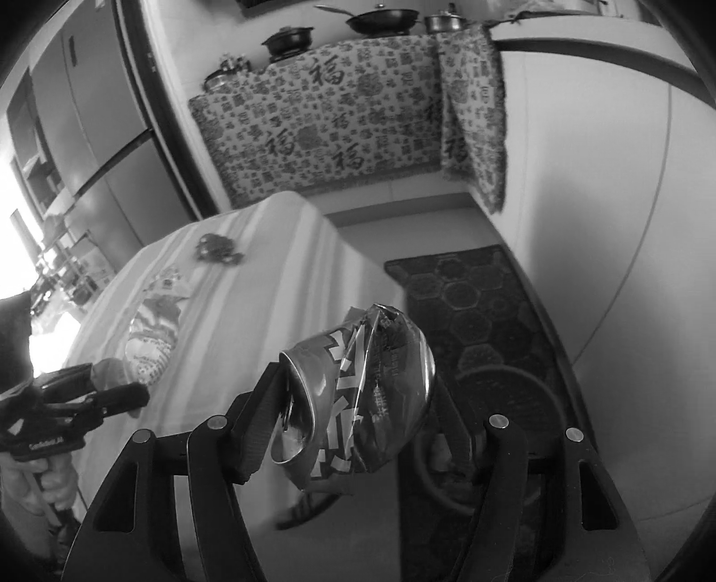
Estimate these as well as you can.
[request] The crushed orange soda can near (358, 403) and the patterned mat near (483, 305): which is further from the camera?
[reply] the patterned mat
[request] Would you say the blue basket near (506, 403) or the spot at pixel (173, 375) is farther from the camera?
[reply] the blue basket near (506, 403)
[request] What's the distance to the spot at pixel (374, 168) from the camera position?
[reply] about 101.2 cm
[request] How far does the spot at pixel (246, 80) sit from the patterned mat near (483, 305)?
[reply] about 113.8 cm
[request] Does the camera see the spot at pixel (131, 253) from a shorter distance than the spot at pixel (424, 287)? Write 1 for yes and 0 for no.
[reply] 0
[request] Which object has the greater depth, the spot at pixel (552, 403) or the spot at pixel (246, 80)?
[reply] the spot at pixel (246, 80)
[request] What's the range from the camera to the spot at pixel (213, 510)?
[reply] about 4.2 cm
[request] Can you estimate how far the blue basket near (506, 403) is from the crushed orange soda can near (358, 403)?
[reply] about 49.8 cm
